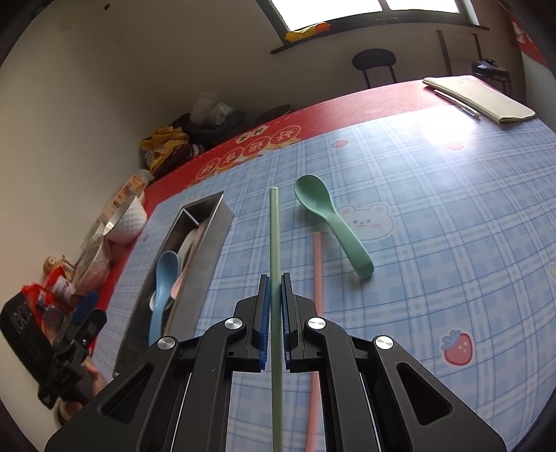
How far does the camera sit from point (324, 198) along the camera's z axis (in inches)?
8.98

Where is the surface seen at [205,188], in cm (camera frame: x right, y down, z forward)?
(-14.6, -9.1, 43.4)

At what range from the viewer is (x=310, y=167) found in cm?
30.3

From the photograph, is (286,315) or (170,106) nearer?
(286,315)

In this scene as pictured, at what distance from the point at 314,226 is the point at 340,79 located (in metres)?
1.136

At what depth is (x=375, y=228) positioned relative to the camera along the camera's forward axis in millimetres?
188

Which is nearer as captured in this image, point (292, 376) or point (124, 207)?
point (292, 376)

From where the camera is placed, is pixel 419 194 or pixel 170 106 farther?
pixel 170 106

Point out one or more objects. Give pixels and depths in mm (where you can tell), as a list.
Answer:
- steel tray (209,250): 250 mm
- green chopstick (274,229)

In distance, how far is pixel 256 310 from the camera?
0.087m

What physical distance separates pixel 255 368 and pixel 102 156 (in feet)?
3.586

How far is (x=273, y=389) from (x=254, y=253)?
0.162m

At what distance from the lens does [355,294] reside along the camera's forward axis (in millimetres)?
159

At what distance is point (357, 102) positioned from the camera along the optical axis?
1.287 ft

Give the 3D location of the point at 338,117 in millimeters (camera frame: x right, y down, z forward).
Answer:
(129, -227, 374)

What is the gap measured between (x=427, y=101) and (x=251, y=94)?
1.038m

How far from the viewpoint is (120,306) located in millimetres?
317

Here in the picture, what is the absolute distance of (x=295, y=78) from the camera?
96.5cm
